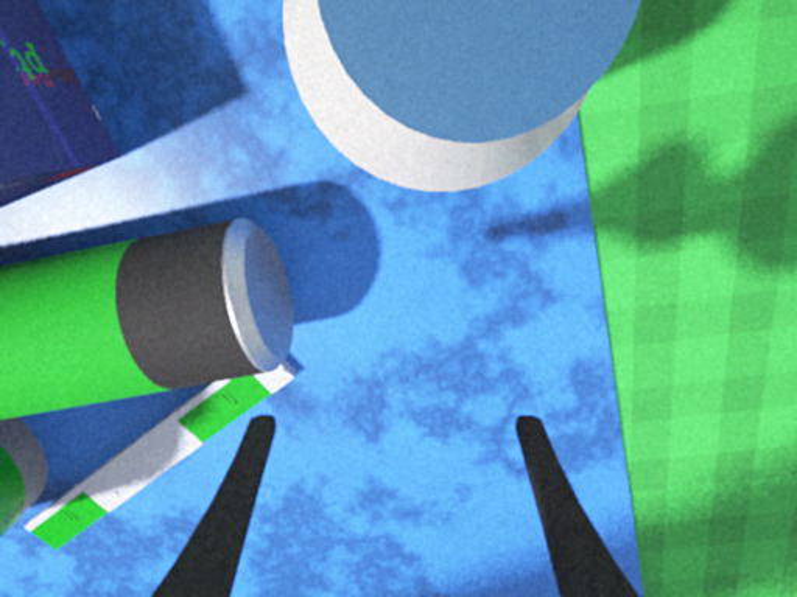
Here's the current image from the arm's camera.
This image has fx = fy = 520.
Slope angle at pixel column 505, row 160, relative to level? 63 degrees
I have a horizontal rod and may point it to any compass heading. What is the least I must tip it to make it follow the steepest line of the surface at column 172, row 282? 36 degrees
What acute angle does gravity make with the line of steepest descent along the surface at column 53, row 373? 80 degrees
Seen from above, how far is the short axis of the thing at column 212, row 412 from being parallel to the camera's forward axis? 38 degrees
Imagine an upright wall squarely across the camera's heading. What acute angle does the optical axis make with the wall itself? 21 degrees
